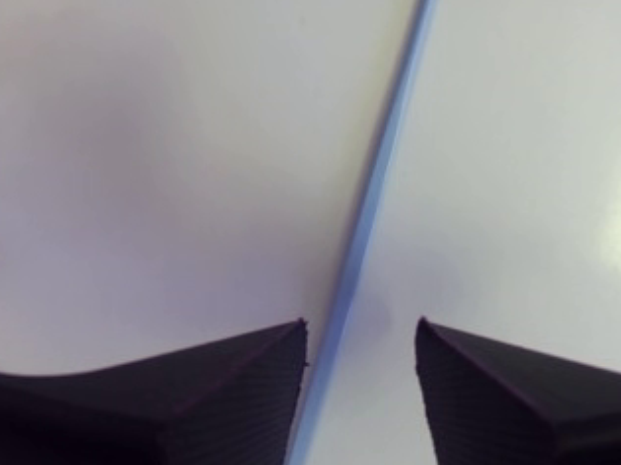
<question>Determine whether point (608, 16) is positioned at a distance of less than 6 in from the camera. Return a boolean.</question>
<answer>true</answer>
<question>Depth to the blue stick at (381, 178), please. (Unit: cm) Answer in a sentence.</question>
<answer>From the lens, the blue stick at (381, 178) is about 12.0 cm away.</answer>
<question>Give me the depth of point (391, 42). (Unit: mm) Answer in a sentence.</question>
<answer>The distance from the camera to point (391, 42) is 114 mm.</answer>
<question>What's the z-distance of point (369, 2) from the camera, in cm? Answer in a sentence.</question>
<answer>From the viewpoint of this photo, point (369, 2) is 11.3 cm away.</answer>
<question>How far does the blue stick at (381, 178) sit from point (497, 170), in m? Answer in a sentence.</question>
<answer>The estimated distance from the blue stick at (381, 178) to point (497, 170) is 0.032 m.</answer>
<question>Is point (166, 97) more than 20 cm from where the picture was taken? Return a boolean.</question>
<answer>false</answer>
